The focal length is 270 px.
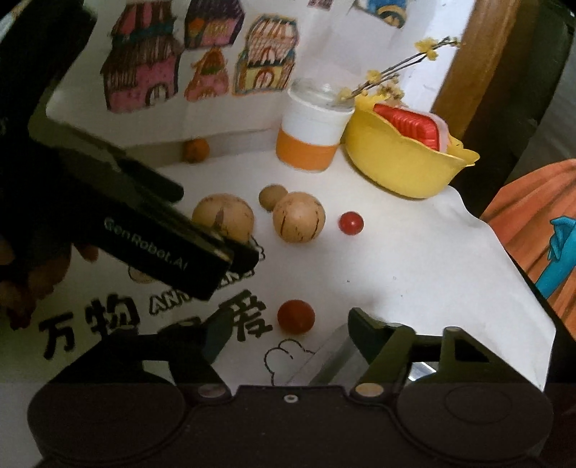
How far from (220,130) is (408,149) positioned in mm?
217

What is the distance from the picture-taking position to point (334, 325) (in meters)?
0.196

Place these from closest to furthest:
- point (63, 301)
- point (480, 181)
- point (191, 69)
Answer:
point (63, 301) → point (191, 69) → point (480, 181)

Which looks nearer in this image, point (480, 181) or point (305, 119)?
point (305, 119)

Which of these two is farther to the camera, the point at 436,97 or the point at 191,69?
the point at 436,97

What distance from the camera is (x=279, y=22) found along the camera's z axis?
0.213m

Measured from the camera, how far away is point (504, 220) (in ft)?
1.708

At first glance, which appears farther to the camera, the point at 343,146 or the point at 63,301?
the point at 343,146

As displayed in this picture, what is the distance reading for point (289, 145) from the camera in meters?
0.310

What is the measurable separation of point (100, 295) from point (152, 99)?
183 mm

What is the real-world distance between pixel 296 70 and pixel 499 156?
0.532 metres

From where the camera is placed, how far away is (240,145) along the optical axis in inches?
12.53

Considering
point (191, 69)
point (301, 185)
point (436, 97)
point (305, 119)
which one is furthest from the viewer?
point (436, 97)

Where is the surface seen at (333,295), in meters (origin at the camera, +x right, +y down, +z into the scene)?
(0.035, 0.038, 0.215)

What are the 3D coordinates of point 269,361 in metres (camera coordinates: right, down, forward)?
(-0.014, 0.074, 0.165)

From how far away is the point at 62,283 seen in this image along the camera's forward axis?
0.151 metres

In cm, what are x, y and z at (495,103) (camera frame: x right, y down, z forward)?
(41.9, -29.7, 36.8)

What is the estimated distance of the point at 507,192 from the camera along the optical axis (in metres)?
0.490

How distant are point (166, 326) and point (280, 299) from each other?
8.6 cm

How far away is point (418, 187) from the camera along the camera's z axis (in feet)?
1.047

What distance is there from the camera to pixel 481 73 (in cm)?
29.1

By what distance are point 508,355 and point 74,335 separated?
403 mm

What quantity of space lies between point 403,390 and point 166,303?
165 millimetres
